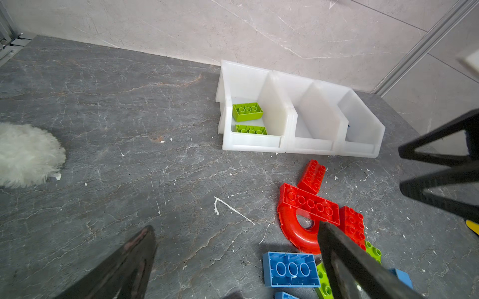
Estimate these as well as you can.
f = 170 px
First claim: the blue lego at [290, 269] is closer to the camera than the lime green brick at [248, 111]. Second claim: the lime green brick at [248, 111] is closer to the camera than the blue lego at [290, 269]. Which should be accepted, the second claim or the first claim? the first claim
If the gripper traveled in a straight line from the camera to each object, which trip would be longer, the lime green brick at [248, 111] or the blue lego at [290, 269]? the lime green brick
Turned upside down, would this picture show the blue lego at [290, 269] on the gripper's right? no
